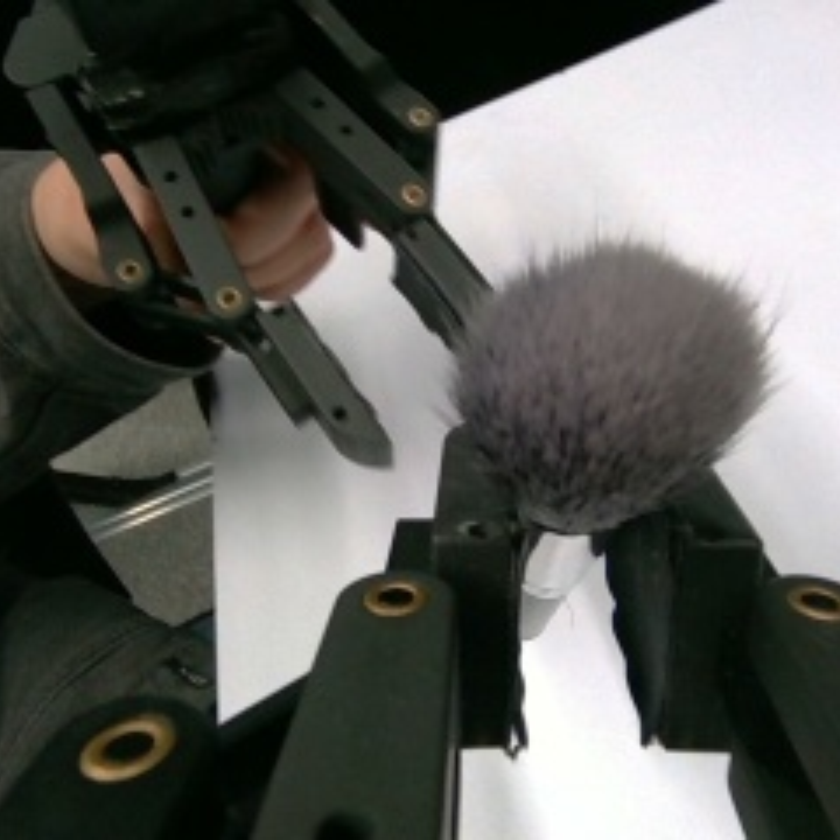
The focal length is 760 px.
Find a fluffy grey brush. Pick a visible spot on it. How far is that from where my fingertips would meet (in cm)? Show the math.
Where the fingertips would meet: pixel (545, 464), depth ≈ 11.2 cm
Fluffy grey brush: pixel (614, 358), depth ≈ 7.5 cm
Forward = object depth - fingertip depth = 7.5 - 11.2 = -3.7 cm
Right of the fingertips ≈ 0.4 cm
Down from the fingertips ≈ -1.3 cm
Distance = √(forward² + right² + down²) = √((-3.7)² + 0.4² + (-1.3)²) = 3.9 cm
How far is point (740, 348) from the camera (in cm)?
7.6
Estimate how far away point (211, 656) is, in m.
0.364
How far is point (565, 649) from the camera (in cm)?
23.9
